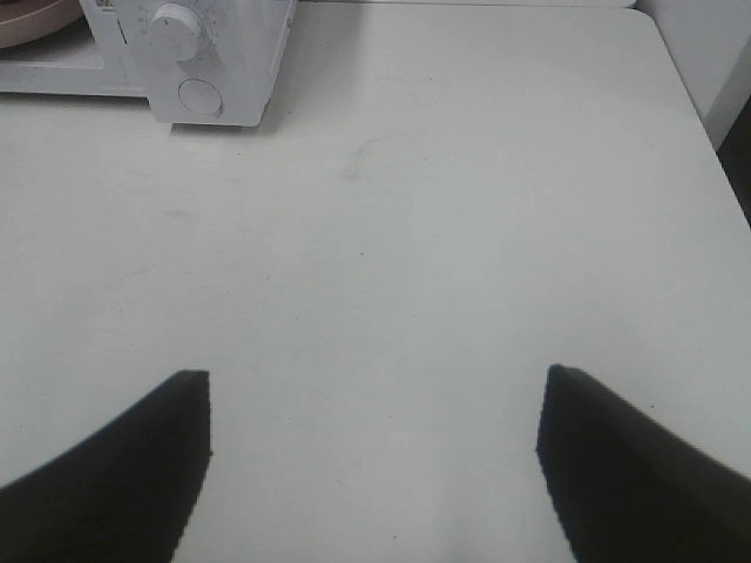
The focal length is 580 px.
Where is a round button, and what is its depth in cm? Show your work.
Location: (200, 96)
Opposite edges: (178, 95), (221, 98)
Size in pixels = sqrt((221 - 178)**2 + (98 - 95)**2) = 43 px
Physical size ~ 3.6 cm
Distance = focal length * physical size / size in pixels = 580 * 3.6 / 43 = 48.6 cm
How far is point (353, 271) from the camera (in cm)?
43.1
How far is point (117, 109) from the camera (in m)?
0.552
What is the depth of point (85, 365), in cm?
38.5
